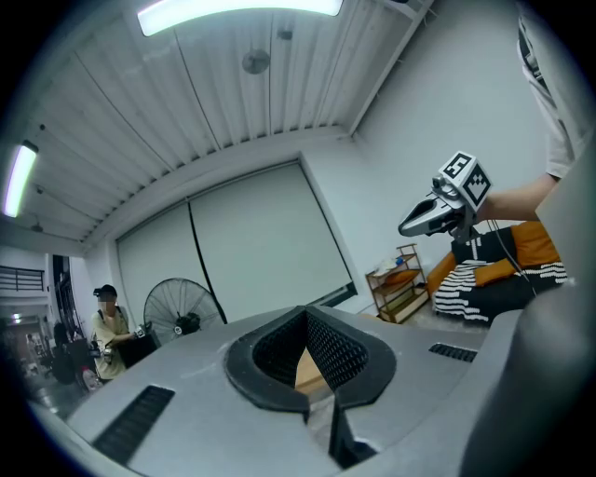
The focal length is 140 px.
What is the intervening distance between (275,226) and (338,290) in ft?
4.236

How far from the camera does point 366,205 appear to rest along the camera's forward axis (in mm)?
1839

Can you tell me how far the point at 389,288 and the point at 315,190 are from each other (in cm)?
159.7

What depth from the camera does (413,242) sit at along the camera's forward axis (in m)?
1.650

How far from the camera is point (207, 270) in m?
1.585

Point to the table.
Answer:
(309, 375)

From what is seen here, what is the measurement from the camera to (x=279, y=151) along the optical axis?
1.755 metres

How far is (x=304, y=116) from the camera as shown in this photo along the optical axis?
5.280 feet

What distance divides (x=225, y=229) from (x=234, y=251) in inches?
12.08

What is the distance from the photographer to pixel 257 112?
131.0cm

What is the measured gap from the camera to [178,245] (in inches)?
61.91

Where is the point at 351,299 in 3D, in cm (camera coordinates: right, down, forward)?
(70.2, 86.6, 180.4)

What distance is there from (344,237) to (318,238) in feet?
1.110

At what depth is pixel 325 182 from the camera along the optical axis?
1814mm

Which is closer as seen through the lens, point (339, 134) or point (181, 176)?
point (181, 176)

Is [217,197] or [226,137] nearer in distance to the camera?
[226,137]

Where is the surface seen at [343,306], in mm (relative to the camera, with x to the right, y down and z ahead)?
(555, 918, 1704)

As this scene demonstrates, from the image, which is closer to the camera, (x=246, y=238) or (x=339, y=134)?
(x=246, y=238)
